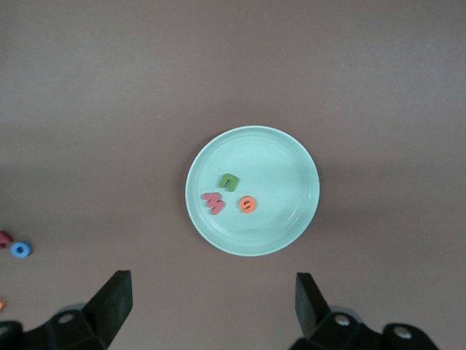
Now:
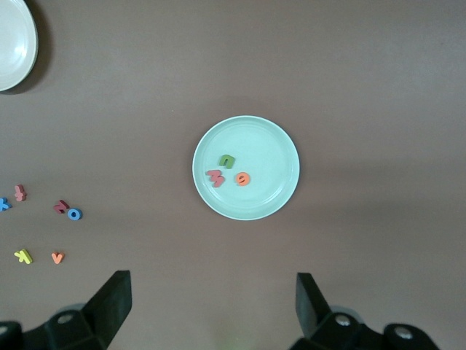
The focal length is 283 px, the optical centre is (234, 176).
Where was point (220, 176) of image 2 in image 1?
[219, 200]
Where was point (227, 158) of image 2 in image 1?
[229, 178]
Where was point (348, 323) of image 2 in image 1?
on the gripper
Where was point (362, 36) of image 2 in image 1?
[396, 32]
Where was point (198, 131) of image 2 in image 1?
[192, 143]
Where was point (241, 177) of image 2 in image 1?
[246, 202]
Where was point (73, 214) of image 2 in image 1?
[20, 250]
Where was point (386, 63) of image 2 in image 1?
[421, 65]
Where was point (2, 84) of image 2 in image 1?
out of view
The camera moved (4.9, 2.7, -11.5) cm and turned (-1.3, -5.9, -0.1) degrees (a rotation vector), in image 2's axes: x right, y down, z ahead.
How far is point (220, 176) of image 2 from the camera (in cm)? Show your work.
Same point in image 1: (219, 200)
Lens distortion: small
Without the rotation = (219, 200) rotated by (1.3, 5.9, 0.1) degrees = (248, 194)
Disparity in x = 248 − 220 = 28 px
Pixels from centre = 248 − 234 = 14 px
Depth = (focal length × move right − pixels from centre × move ahead) / disparity = (283 × 4.9 − 14 × (-11.5)) / 28 = (1386.7 − (-161)) / 28 = 1547.7 / 28 = 55.3 cm
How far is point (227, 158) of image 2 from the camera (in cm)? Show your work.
Same point in image 1: (229, 178)
Lens distortion: small
Without the rotation = (229, 178) rotated by (1.3, 5.9, 0.1) degrees = (258, 172)
Disparity in x = 258 − 227 = 31 px
Pixels from centre = 258 − 234 = 24 px
Depth = (focal length × move right − pixels from centre × move ahead) / disparity = (283 × 4.9 − 24 × (-11.5)) / 31 = (1386.7 − (-276)) / 31 = 1662.7 / 31 = 53.6 cm
